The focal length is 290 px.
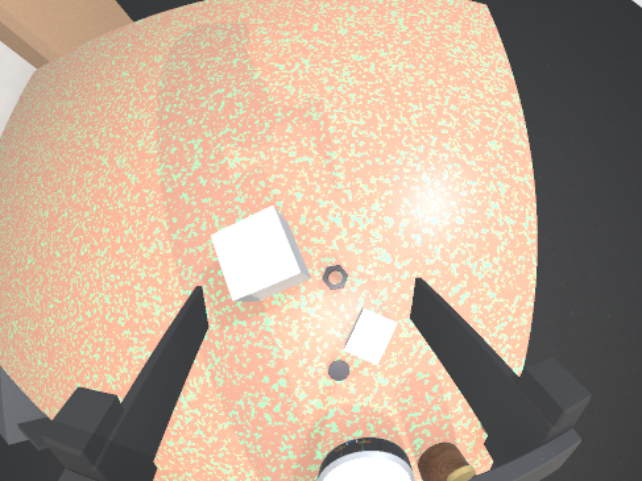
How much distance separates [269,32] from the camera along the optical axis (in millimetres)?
327

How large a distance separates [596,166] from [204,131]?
1819mm

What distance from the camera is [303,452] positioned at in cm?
21.9

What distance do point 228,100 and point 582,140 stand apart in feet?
5.83

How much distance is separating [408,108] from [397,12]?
18.5cm

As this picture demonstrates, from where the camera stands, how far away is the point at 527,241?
23.8 cm

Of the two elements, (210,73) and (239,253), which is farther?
(210,73)

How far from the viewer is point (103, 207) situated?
0.30 m

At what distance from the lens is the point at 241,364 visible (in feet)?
0.80

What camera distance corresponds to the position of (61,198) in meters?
0.32

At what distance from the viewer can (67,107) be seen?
365mm

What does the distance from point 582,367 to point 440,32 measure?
1.47m

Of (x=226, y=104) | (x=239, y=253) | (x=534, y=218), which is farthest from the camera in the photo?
(x=226, y=104)

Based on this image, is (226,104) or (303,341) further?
(226,104)

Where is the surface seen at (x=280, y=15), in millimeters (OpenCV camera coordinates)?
(-49, -331, 334)

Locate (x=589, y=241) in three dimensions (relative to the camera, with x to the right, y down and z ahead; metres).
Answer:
(1.303, 0.003, 0.982)

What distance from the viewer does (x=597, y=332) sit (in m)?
0.89

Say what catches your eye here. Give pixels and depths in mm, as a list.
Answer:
- block [369, 336]: 206 mm
- can [363, 468]: 182 mm
- coin [339, 370]: 232 mm
- nut [335, 269]: 243 mm
